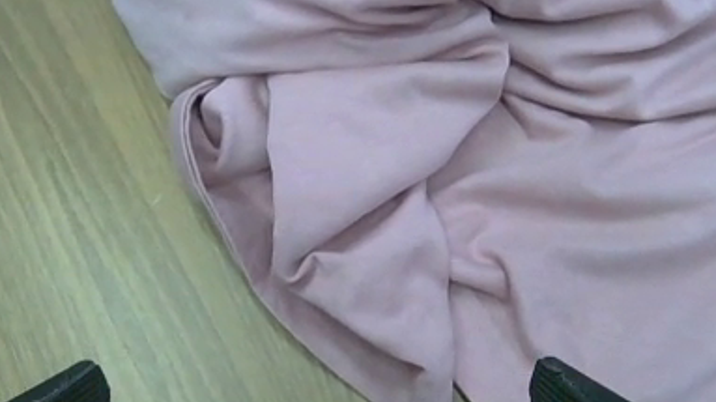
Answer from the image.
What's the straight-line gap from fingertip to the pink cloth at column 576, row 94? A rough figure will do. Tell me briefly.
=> I estimate 19 centimeters.
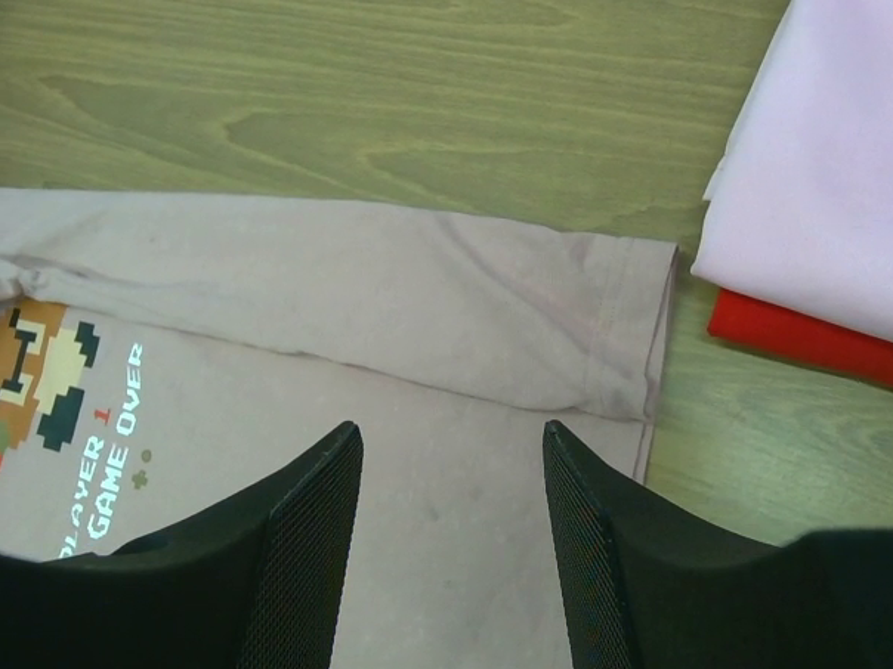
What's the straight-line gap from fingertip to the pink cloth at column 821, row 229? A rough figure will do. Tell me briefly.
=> I estimate 15 centimeters.
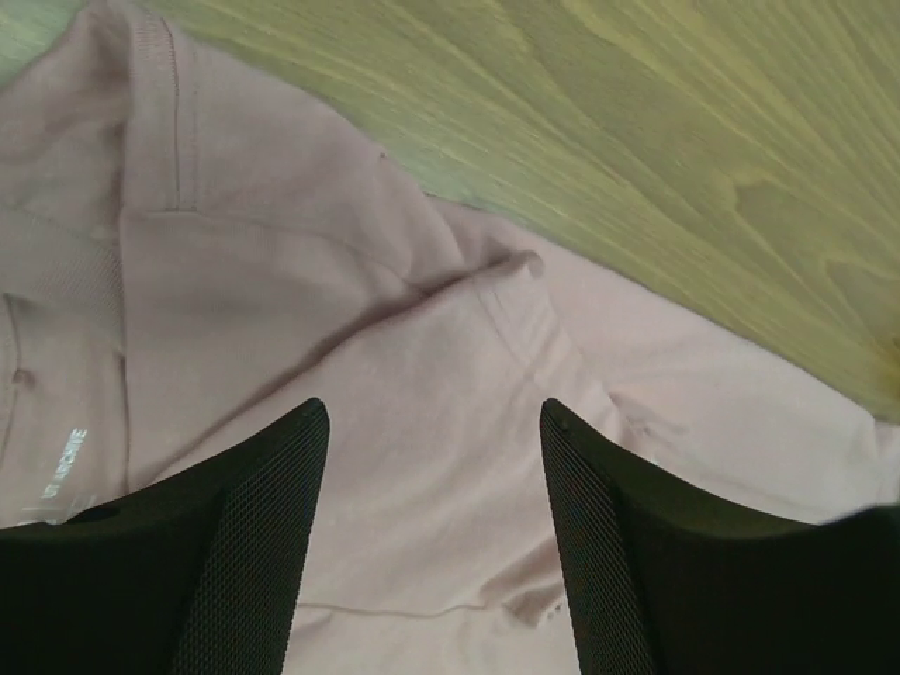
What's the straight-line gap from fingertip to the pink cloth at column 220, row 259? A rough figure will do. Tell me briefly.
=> I estimate 9 centimeters.
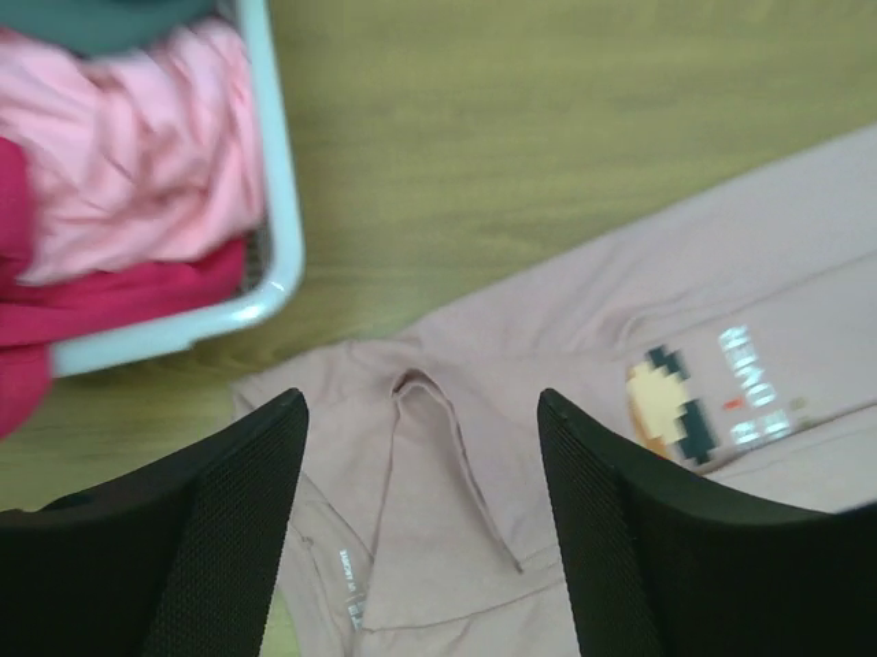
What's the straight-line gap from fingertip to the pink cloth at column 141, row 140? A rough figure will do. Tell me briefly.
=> I estimate 22 centimeters.
